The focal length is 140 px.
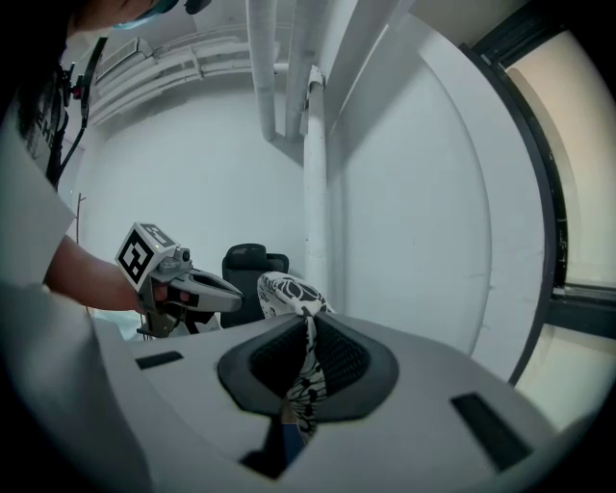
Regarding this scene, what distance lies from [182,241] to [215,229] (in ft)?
1.13

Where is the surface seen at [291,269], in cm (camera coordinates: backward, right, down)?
(-119.6, -16.2, 22.1)

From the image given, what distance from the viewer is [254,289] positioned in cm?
94.0

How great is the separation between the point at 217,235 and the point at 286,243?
59.2 centimetres

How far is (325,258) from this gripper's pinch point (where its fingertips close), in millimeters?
564

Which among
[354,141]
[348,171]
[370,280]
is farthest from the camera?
[348,171]

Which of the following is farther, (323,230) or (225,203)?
(225,203)

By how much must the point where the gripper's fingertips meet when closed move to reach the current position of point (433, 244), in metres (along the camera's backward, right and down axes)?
(-0.193, 0.316, -0.050)

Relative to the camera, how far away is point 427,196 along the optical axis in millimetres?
308

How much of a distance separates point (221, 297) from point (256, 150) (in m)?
1.38

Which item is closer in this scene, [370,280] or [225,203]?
[370,280]

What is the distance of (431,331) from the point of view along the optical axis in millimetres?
275

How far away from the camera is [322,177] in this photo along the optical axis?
651 millimetres

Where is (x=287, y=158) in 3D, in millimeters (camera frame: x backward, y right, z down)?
(-1190, -209, -763)

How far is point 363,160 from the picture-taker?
0.62 metres

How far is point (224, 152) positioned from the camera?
42.82 inches

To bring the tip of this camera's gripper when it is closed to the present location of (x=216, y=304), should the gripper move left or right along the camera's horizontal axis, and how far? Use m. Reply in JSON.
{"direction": "left", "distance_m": 0.126}

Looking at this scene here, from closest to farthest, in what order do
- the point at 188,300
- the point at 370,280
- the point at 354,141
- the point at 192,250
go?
the point at 188,300 < the point at 370,280 < the point at 354,141 < the point at 192,250

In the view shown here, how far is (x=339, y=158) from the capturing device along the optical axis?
91.1cm

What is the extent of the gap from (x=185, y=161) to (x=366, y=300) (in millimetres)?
1846

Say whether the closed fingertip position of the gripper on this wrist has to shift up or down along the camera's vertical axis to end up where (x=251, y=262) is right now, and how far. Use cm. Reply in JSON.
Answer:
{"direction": "down", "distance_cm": 8.2}

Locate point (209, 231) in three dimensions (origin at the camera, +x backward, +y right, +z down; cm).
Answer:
(-107.3, -85.1, -9.5)

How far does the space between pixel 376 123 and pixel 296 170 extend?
2.785ft

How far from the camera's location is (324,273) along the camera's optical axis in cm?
66.5

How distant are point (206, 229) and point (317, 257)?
1015 mm

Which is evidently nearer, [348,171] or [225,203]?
[348,171]

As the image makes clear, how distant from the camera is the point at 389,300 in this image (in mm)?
469
